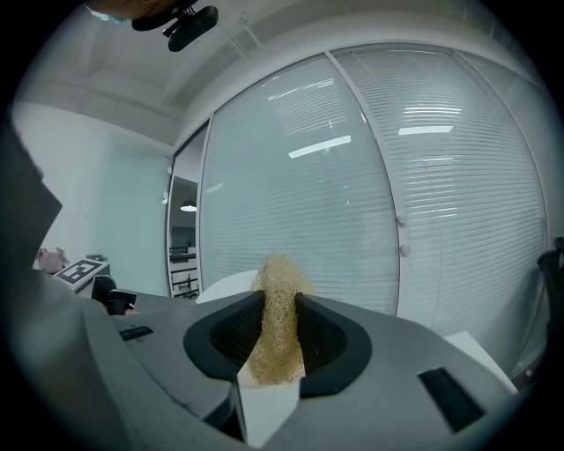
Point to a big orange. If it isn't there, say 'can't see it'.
can't see it
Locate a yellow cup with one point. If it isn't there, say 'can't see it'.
can't see it
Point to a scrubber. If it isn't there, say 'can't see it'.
(278, 304)
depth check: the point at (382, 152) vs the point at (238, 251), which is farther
The point at (238, 251).
